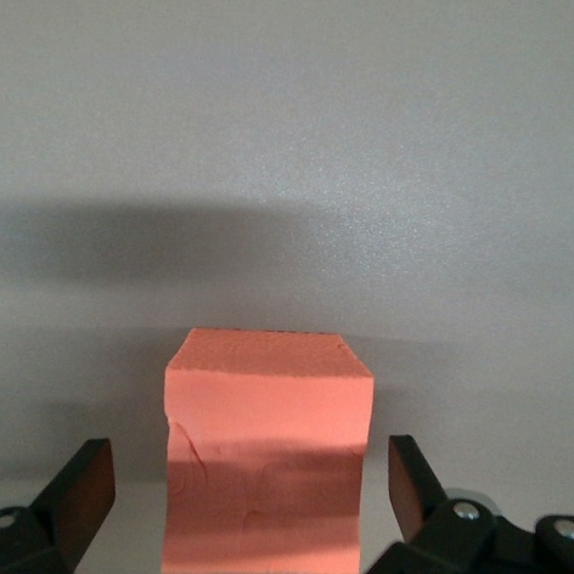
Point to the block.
(266,460)

